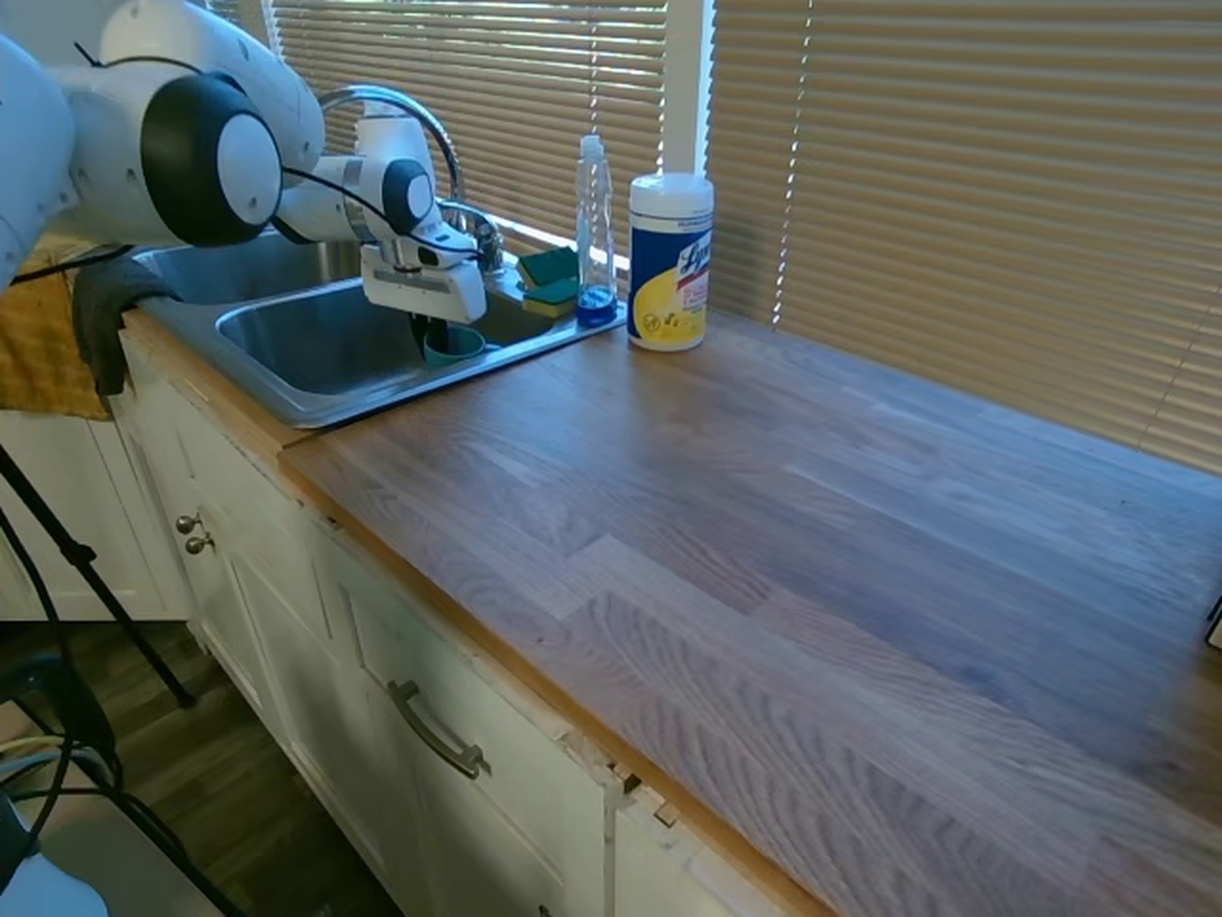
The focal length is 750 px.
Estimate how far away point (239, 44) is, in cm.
54.5
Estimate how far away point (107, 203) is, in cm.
46.2
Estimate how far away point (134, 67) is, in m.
0.507
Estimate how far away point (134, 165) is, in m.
0.448
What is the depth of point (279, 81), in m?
0.583
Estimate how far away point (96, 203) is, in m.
0.463
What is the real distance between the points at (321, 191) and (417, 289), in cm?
19.6
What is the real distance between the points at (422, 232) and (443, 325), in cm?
14.3
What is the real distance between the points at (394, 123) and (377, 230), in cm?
13.4
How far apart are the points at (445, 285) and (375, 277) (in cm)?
13.4
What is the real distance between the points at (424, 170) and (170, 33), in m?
0.386
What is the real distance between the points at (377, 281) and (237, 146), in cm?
59.2
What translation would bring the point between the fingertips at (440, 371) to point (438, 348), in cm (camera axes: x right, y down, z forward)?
0.6, -2.8, -3.7
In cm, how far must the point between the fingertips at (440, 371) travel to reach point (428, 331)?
7.0
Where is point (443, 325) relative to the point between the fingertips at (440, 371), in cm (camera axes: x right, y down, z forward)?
1.6, -5.9, -4.6
